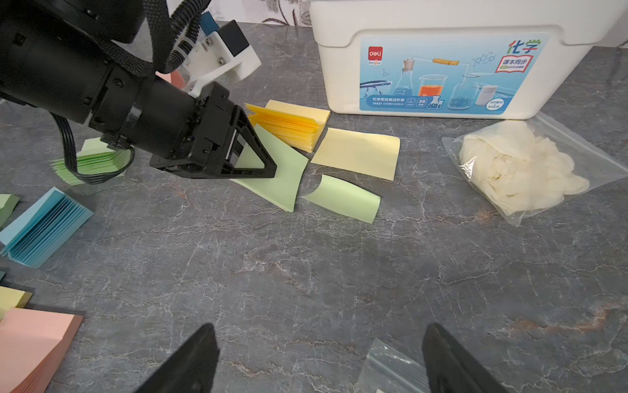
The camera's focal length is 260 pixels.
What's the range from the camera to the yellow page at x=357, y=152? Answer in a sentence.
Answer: Its depth is about 33.7 centimetres.
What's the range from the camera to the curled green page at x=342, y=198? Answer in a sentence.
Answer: Its depth is about 30.3 centimetres.
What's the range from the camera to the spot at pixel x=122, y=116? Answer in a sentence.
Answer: Its depth is about 18.6 centimetres.
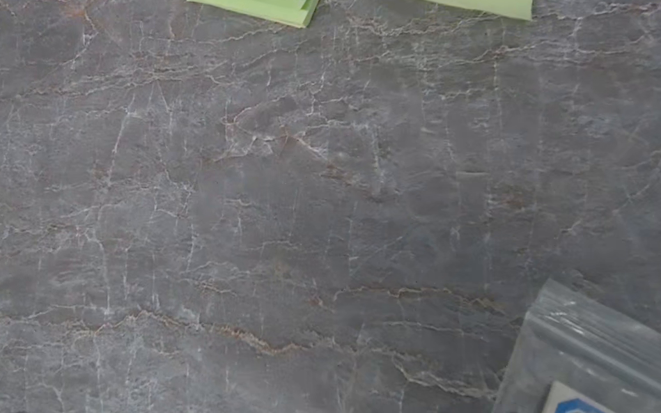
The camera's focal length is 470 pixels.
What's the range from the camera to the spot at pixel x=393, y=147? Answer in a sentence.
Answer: Its depth is about 22.2 centimetres.
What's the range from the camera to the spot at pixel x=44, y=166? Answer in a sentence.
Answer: Its depth is about 24.6 centimetres.
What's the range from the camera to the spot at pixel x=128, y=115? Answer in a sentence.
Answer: Its depth is about 24.7 centimetres.
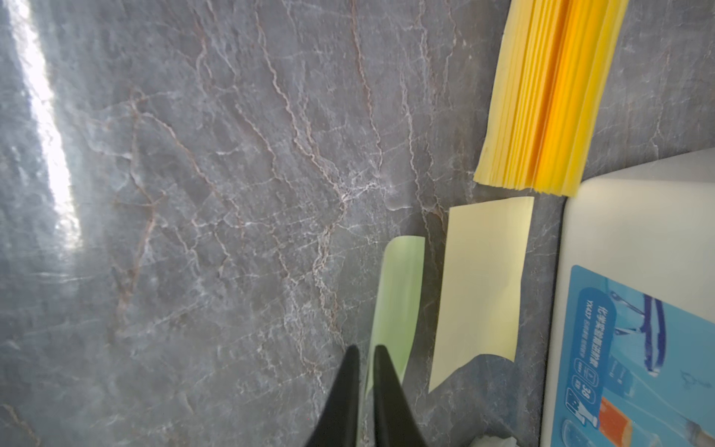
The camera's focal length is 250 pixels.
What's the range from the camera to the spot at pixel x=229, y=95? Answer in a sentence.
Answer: Its depth is about 9.7 centimetres.
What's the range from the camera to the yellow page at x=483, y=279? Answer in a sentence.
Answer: Its depth is about 15.8 centimetres.
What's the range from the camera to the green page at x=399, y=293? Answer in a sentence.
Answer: Its depth is about 13.5 centimetres.
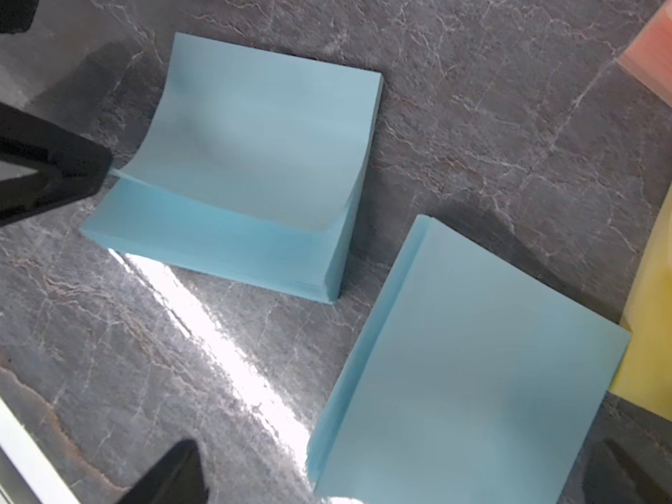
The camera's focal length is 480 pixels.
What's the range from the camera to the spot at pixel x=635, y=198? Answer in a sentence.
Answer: Its depth is about 16.0 centimetres.
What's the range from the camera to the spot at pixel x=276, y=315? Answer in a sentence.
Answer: Its depth is about 18.3 centimetres.
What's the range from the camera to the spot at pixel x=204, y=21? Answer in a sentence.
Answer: Its depth is about 18.9 centimetres.
